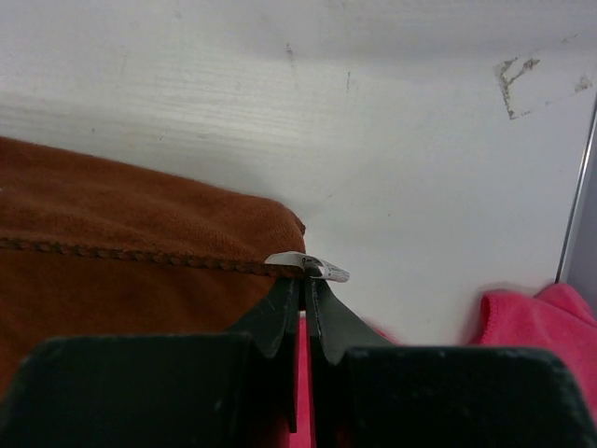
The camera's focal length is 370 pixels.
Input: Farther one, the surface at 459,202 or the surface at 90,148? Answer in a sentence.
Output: Between the surface at 459,202 and the surface at 90,148, the object deeper in the scene is the surface at 459,202.
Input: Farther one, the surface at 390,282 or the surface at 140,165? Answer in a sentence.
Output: Between the surface at 390,282 and the surface at 140,165, the object deeper in the scene is the surface at 390,282.
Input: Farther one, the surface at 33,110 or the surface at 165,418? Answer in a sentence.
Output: Between the surface at 33,110 and the surface at 165,418, the object deeper in the scene is the surface at 33,110.
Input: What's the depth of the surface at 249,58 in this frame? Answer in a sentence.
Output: The range from the camera to the surface at 249,58 is 8.7 inches.
